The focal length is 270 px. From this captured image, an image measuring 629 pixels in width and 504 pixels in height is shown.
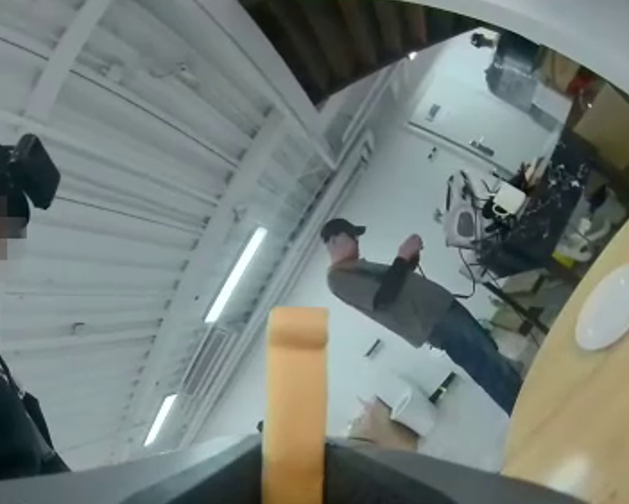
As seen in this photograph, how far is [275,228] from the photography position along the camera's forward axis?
10.441ft

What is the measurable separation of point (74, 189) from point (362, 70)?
2.51 m

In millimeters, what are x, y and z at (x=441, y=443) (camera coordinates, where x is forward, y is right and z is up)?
(2200, 1335, -1862)

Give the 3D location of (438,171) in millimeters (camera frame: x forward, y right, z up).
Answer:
(3159, 1462, 987)

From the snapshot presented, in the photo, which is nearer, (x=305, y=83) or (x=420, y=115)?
(x=305, y=83)

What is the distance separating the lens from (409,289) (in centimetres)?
125.4

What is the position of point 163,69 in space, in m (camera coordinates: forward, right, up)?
(1.483, -0.913, 1.204)

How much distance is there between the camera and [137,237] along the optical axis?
2.05 m

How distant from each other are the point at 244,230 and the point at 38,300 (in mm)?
2030

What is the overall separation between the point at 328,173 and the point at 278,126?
117.1cm

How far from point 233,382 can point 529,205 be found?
406.0 cm

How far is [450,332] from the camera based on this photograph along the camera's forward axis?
1116 mm

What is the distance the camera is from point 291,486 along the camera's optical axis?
74 mm

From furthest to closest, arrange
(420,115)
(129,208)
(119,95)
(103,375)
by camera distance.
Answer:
1. (420,115)
2. (103,375)
3. (129,208)
4. (119,95)

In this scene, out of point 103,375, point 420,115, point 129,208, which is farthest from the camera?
point 420,115

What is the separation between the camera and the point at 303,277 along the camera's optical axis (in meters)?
3.66

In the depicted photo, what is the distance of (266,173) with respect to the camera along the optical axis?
9.045 feet

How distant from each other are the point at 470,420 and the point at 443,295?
201.2 centimetres

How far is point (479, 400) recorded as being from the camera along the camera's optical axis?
7.905 ft

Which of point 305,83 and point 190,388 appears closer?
point 305,83

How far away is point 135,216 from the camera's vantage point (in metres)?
1.94

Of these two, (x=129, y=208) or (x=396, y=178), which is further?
(x=396, y=178)

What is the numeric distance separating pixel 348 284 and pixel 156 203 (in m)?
1.72
